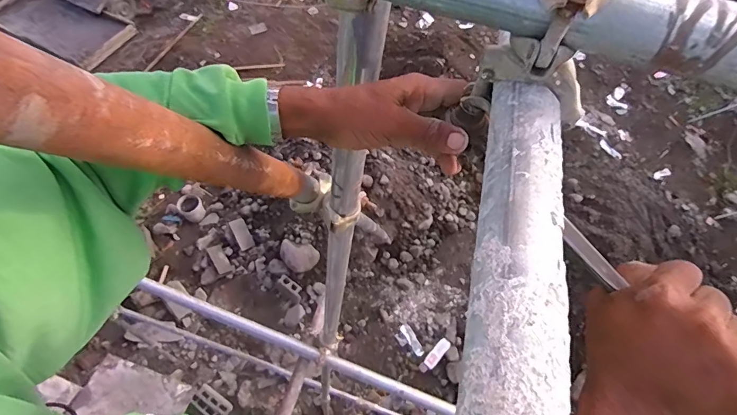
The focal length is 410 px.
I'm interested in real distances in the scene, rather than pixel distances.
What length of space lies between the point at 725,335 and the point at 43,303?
0.454 metres

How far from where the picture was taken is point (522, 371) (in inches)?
7.00

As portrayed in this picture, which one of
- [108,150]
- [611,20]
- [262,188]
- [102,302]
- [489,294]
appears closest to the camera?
[489,294]

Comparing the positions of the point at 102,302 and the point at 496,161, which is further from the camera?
the point at 102,302

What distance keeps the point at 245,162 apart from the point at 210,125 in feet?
0.207

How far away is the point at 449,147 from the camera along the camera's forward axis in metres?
0.363

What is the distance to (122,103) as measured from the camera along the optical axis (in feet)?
0.760

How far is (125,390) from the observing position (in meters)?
1.558

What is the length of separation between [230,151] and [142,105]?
11.8 cm

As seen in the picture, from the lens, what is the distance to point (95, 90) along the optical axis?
21.2cm

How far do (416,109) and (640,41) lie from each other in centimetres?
17.2

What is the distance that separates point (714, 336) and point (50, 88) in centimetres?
38.7

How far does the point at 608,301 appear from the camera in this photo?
12.01 inches

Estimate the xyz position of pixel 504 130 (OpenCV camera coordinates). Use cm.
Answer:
(9.3, -5.3, 28.4)

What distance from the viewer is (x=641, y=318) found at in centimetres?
28.2

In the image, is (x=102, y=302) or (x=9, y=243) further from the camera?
(x=102, y=302)

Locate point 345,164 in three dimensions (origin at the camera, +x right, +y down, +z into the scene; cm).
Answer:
(-3.4, -6.3, 60.5)

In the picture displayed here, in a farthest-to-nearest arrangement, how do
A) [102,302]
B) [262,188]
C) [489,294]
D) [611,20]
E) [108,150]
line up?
1. [262,188]
2. [102,302]
3. [611,20]
4. [108,150]
5. [489,294]

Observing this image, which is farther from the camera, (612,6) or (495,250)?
(612,6)

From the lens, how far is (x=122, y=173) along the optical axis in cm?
36.9

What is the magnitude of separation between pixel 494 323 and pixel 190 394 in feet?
5.746

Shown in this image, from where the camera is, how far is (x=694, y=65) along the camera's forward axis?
0.856 ft

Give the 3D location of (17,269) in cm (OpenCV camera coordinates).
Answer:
(-23.2, 4.1, 27.3)
